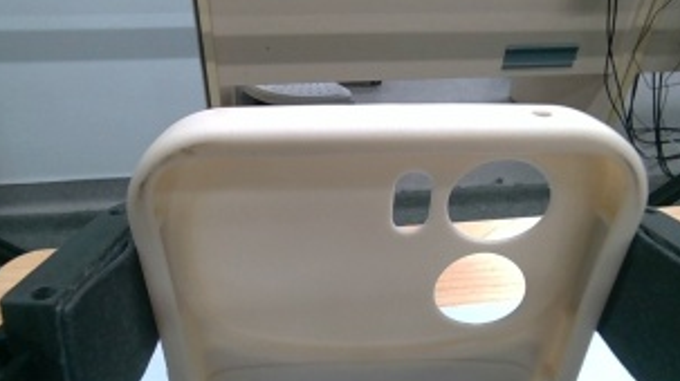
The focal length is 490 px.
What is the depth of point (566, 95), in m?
1.595
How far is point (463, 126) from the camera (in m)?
0.070
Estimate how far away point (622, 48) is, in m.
1.375
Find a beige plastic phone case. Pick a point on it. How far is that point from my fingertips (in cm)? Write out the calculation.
Where the fingertips would meet: pixel (369, 217), depth ≈ 11.2 cm
Beige plastic phone case: pixel (324, 366), depth ≈ 9.4 cm
Forward = object depth − fingertip depth = 9.4 − 11.2 = -1.8 cm
Right of the fingertips ≈ -1.0 cm
Down from the fingertips ≈ 2.8 cm
Straight-line distance = √(forward² + right² + down²) = √((-1.8)² + (-1.0)² + 2.8²) = 3.5 cm
